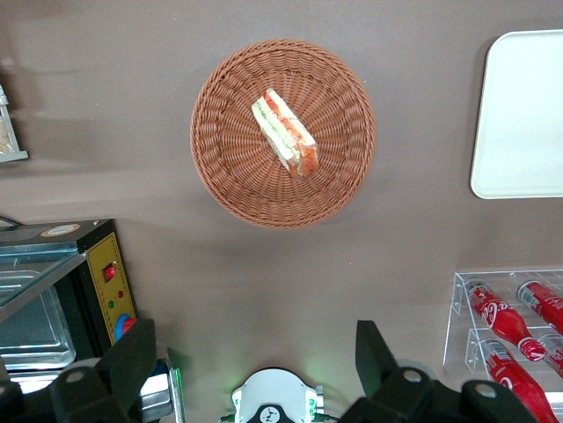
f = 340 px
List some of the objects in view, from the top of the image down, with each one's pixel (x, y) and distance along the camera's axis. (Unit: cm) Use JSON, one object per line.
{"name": "wrapped sandwich", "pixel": [295, 146], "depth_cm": 46.6}
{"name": "white rectangular tray", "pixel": [518, 153], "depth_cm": 58.3}
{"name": "round wicker basket", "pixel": [232, 158], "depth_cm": 59.4}
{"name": "red soda bottle", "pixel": [533, 293], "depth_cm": 63.1}
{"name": "black toaster oven", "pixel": [66, 296], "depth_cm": 55.0}
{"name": "red soda bottle", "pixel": [499, 315], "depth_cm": 55.7}
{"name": "clear plastic bin", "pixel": [37, 337], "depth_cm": 62.1}
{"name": "clear plastic bin", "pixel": [464, 360], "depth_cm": 71.2}
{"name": "red soda bottle", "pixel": [501, 366], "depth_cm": 55.5}

